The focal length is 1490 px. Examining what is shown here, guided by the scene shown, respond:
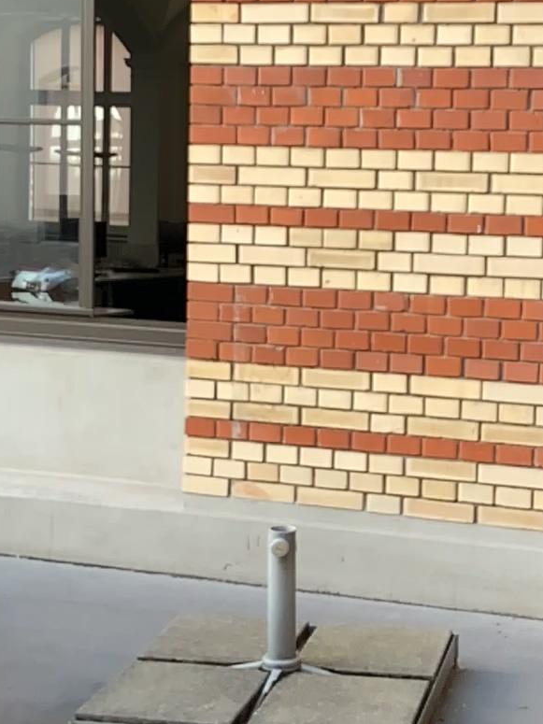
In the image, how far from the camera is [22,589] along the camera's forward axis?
509 cm

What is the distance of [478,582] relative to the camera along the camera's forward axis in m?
4.89

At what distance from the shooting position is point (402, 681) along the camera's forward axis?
4.04m

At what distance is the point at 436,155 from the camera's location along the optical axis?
4.92 m

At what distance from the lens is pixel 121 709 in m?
3.90

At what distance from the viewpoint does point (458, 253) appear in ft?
16.2
